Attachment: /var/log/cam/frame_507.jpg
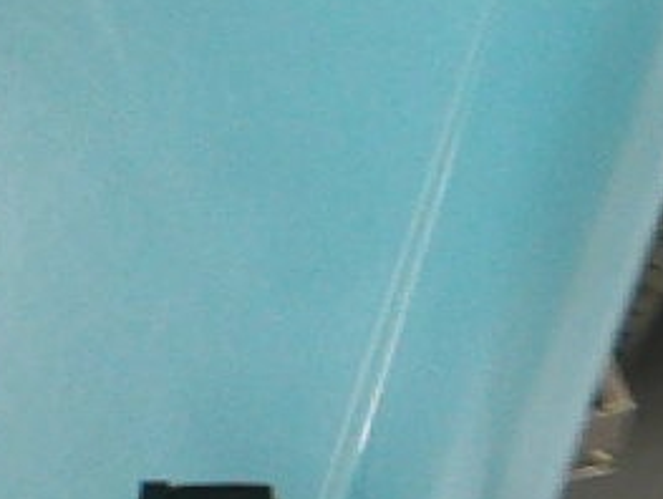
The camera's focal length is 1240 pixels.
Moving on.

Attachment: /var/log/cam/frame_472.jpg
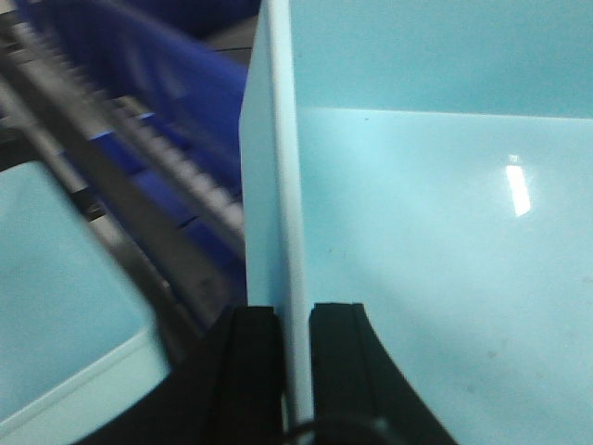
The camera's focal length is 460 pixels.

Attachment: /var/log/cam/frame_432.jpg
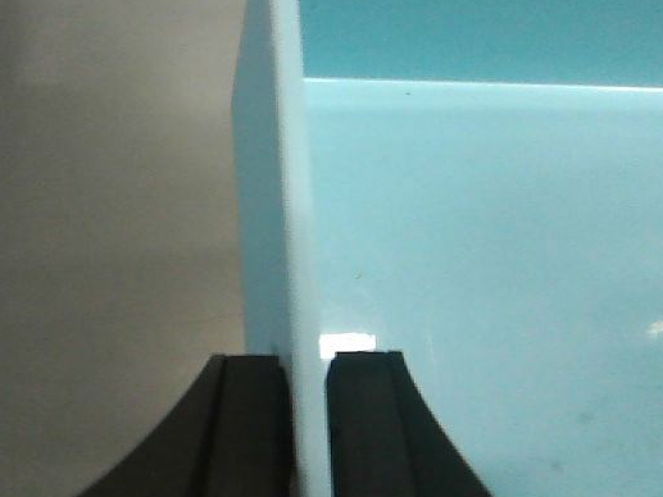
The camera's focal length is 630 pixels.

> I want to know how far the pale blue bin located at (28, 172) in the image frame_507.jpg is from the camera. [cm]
16.7 cm.
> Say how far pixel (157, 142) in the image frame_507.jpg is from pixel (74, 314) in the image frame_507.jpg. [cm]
Roughly 2.6 cm in a straight line.
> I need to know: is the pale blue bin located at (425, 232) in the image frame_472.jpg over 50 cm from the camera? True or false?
False.
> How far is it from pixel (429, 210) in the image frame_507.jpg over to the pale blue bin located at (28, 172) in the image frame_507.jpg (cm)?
Looks like 5.4 cm.
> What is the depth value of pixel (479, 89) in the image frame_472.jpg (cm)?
21.6 cm from the camera.
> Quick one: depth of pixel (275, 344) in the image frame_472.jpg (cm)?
Looks like 9.1 cm.
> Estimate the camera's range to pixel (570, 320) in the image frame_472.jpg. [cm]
I'd estimate 19.3 cm.
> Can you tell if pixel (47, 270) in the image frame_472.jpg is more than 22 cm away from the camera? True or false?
True.
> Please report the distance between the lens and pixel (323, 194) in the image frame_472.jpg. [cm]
The camera is 20.5 cm from pixel (323, 194) in the image frame_472.jpg.
